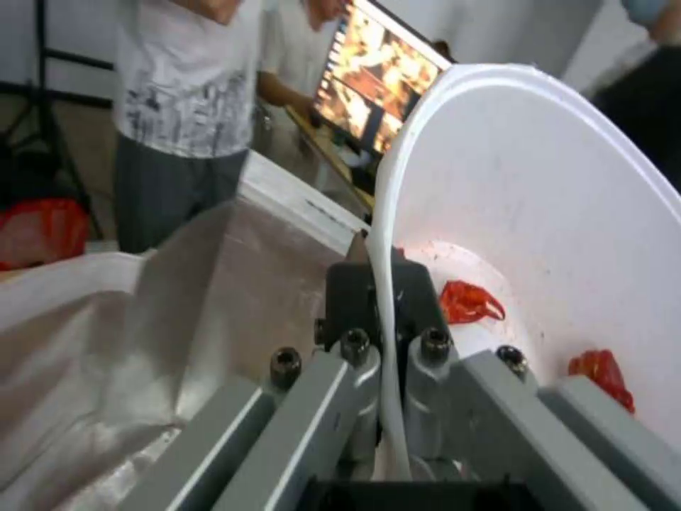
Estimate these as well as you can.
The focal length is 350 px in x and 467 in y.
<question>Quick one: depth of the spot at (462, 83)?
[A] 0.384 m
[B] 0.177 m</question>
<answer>[B]</answer>
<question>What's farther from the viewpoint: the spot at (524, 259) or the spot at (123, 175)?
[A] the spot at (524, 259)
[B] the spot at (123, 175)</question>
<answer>[B]</answer>
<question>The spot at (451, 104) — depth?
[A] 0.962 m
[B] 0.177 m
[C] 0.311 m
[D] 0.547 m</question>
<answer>[B]</answer>
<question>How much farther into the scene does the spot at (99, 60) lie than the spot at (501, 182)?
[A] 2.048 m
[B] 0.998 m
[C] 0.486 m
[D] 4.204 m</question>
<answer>[A]</answer>
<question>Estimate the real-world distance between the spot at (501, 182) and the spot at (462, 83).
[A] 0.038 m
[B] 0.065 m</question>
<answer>[B]</answer>
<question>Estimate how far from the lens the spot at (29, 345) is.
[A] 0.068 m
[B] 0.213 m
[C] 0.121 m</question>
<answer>[B]</answer>
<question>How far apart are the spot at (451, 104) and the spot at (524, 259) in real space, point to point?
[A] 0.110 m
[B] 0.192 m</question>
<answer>[A]</answer>
